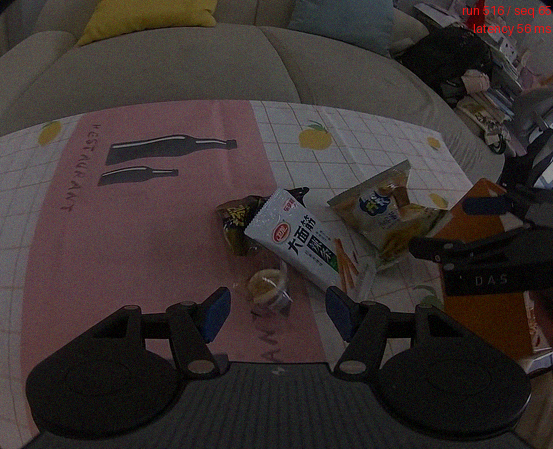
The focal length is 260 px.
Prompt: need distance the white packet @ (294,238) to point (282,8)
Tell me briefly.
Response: Roughly 40.6 in in a straight line.

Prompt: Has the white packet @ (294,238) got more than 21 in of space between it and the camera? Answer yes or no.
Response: No

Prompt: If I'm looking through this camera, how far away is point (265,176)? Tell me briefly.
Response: About 12.1 in.

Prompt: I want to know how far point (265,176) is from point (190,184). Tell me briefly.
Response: Around 3.5 in.

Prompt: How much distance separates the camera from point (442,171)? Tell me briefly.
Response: Close to 17.2 in.

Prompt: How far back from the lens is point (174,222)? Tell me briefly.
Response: 9.6 in, roughly.

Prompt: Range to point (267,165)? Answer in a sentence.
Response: It's about 12.5 in away.

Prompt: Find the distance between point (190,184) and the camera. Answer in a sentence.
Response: I'd estimate 10.8 in.

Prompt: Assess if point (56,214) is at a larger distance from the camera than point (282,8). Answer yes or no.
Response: No

